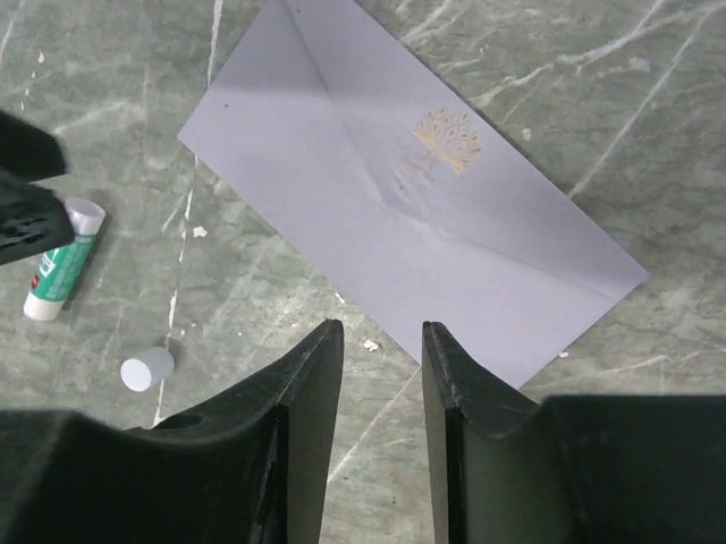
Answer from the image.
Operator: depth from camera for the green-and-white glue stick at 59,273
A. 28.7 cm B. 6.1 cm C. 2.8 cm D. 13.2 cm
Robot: A
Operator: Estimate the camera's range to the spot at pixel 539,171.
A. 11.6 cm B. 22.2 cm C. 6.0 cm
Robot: B
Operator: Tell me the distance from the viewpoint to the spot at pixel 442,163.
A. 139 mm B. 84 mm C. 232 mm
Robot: C
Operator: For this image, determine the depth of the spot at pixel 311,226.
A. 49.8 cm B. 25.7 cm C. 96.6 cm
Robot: B
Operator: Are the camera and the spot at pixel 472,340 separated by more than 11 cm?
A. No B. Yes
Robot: B
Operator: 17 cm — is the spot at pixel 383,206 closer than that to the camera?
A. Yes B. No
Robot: B
